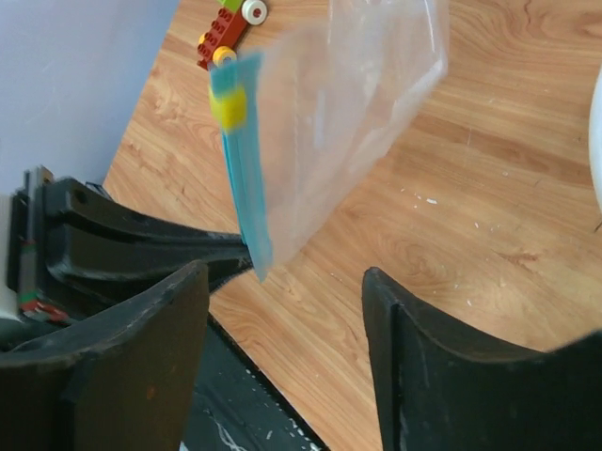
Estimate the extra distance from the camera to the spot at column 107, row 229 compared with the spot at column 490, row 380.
about 14.5cm
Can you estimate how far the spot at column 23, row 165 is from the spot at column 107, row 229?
about 54.6cm
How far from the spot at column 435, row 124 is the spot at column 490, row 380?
about 29.6cm
